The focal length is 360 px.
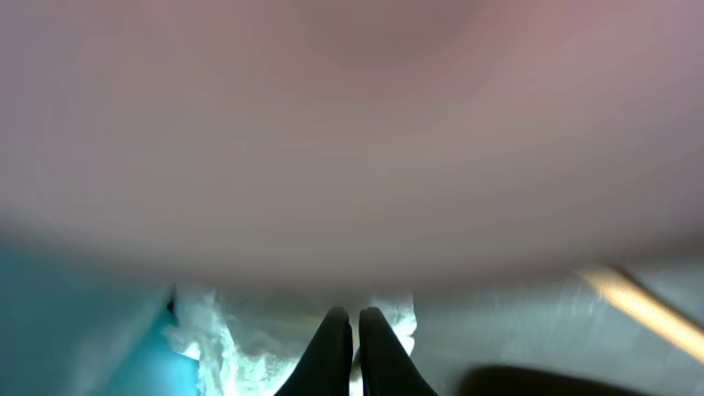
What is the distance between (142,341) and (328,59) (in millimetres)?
120

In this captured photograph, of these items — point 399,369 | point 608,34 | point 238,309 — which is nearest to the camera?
point 399,369

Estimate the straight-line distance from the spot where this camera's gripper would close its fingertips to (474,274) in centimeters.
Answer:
4.1

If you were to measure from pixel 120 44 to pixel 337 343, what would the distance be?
0.097 meters

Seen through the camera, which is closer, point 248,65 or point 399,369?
point 399,369

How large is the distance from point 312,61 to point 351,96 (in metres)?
0.014

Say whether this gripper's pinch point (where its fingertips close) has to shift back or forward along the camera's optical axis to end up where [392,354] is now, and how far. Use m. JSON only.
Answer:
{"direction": "back", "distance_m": 0.028}

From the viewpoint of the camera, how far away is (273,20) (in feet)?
0.301

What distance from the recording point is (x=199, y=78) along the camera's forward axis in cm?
9.8

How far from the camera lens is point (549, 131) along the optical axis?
0.094m

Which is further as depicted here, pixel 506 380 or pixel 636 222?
pixel 506 380

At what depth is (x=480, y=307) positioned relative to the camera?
0.369ft

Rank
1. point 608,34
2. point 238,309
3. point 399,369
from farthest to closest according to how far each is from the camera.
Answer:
point 238,309 > point 608,34 > point 399,369

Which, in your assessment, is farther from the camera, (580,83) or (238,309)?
(238,309)

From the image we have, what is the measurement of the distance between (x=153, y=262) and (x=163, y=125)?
0.151ft

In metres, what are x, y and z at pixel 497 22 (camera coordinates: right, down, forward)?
(0.035, -0.043, 0.087)

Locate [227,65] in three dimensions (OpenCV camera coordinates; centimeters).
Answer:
(-3.5, -3.6, 9.6)

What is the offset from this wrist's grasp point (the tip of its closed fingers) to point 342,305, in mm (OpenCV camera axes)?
(-3, 1, 20)

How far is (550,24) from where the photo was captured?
0.086m

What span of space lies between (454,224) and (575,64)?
0.051m

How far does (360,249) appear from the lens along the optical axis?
0.359 feet

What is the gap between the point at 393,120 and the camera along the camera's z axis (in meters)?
0.097

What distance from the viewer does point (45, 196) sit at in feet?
0.377

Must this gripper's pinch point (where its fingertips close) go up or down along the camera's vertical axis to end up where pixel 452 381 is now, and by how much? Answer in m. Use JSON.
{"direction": "down", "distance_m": 0.030}

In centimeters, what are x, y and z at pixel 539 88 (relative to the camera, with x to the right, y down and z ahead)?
(4.7, -2.8, 9.1)

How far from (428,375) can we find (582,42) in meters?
0.110

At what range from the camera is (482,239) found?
0.105m
